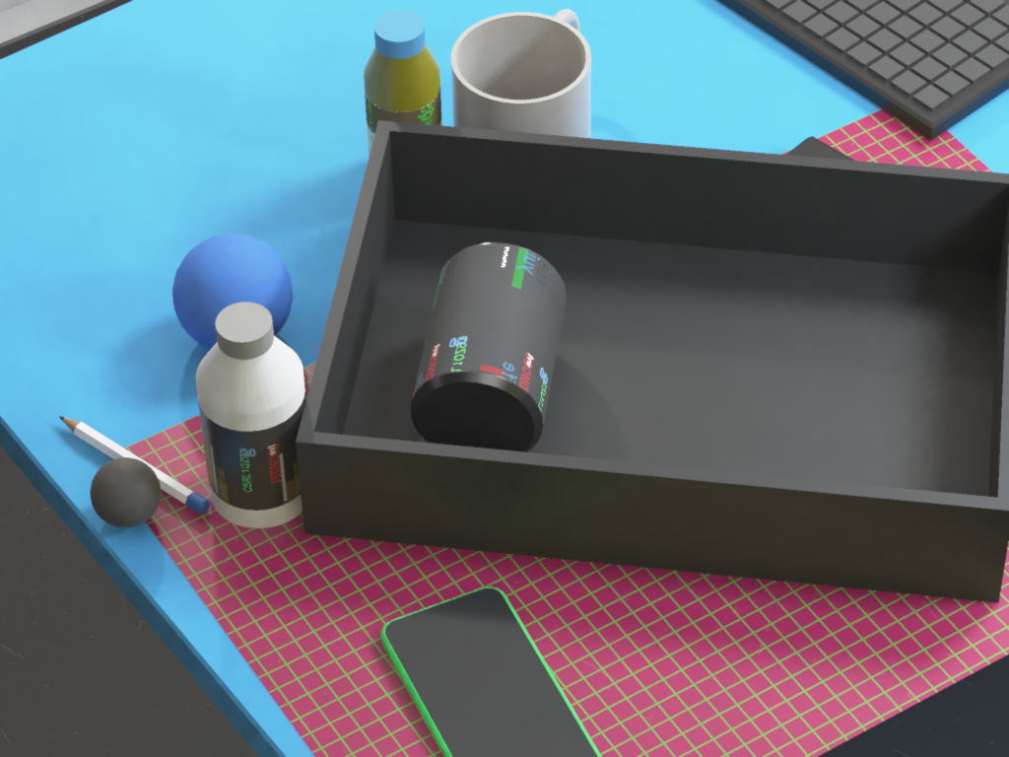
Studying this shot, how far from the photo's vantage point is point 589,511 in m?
1.637

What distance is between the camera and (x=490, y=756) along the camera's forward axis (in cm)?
156.8

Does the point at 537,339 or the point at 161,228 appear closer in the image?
the point at 537,339

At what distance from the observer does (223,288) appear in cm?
173.2

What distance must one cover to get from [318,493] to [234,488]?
0.048 metres

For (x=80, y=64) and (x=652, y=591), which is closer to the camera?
(x=652, y=591)

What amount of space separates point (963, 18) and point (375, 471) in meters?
0.557

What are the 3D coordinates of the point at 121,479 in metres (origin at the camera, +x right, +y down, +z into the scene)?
(-0.208, 0.055, 1.664)

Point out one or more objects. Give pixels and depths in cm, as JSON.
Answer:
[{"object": "ball", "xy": [230, 282], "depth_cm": 173.3}, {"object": "can", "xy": [490, 349], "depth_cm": 167.4}]

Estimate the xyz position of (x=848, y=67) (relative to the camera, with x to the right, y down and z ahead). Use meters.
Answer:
(0.217, -0.196, 1.928)

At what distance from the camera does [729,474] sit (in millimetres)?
1610

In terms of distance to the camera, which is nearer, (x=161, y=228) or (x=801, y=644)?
(x=801, y=644)

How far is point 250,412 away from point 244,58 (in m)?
0.411

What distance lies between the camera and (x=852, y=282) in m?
1.811

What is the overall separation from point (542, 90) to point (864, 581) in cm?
42.0

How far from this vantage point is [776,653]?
1.622 metres

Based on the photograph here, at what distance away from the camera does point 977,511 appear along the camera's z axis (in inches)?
62.74

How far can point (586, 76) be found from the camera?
182.4 centimetres
